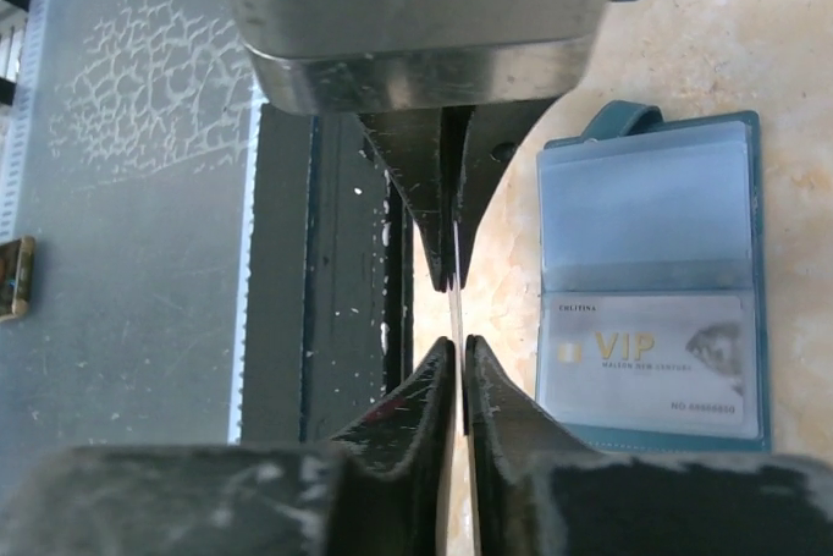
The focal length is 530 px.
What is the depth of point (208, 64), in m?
0.43
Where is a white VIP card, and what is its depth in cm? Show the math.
Location: (647, 367)
Edge pixels: (539, 365), (755, 365)
Size in pixels = 755 - 539 = 216 px
True size ~ 9.4 cm
Depth = focal length * true size / size in pixels = 530 * 9.4 / 216 = 23.1 cm
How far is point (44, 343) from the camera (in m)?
0.48
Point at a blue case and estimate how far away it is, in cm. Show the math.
Location: (647, 181)
Edge pixels: (542, 276), (762, 276)
Size in pixels = 762 - 542 = 220 px
True size ~ 9.9 cm
Depth = focal length * true size / size in pixels = 530 * 9.9 / 220 = 23.9 cm
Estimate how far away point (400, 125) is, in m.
0.13
